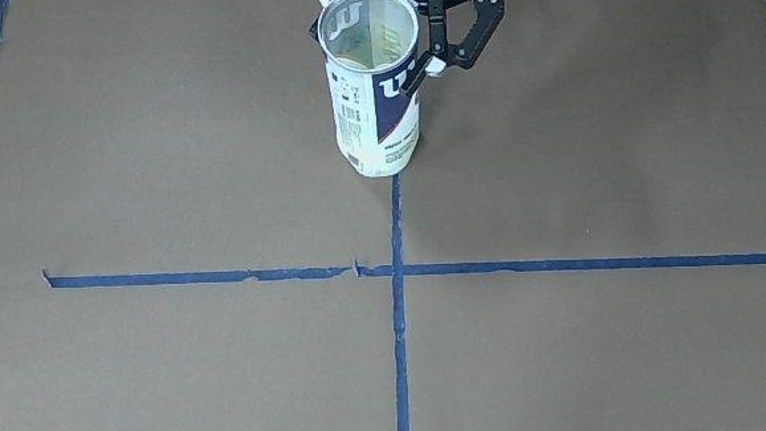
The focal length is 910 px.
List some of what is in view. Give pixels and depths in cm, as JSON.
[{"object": "clear tennis ball can", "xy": [369, 33], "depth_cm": 76.4}]
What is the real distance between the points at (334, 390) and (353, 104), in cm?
24.8
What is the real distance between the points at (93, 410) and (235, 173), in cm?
24.0
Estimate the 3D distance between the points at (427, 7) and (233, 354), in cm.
34.5
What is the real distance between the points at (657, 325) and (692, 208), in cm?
12.2
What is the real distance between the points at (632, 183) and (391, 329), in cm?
26.9
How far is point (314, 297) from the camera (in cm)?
81.8
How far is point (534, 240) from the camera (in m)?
0.850
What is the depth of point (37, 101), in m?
0.884
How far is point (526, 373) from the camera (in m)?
0.800
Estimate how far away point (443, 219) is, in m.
0.854
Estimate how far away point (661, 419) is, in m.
0.788
